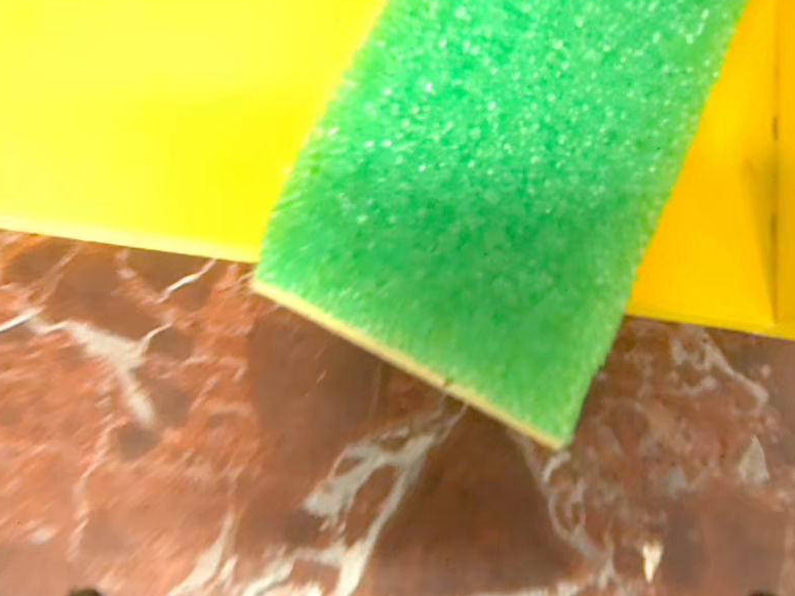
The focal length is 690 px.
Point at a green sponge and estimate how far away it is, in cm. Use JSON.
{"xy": [483, 174], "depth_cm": 13.4}
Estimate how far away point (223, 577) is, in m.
0.146
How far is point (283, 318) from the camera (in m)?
0.159
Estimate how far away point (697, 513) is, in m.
0.148
